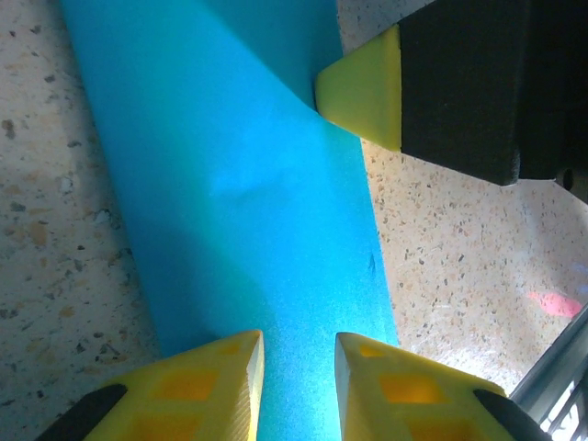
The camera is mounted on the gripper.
Operator: What's the distance from my viewpoint to the spot at (366, 265)?
Robot: 14.3 cm
Operator: Please tell me the depth of the spot at (450, 201) as seen from the camera.
Robot: 18.1 cm
Operator: How far away does the spot at (291, 274) sit from the point where this was shot?
Robot: 12.2 cm
Operator: Based on this photo, what's the distance between the spot at (264, 122) and the spot at (225, 152)?
Robot: 1.8 cm
Operator: Estimate the distance between the camera and the spot at (225, 152).
Robot: 10.8 cm
Operator: Estimate how far from the lens the spot at (264, 122) is.
Robot: 11.6 cm
Operator: What is the depth value of the spot at (304, 132)?
Robot: 12.6 cm
Operator: If you measured straight from the spot at (450, 201) to the spot at (304, 132) with a ruler, what would you get?
Robot: 9.6 cm
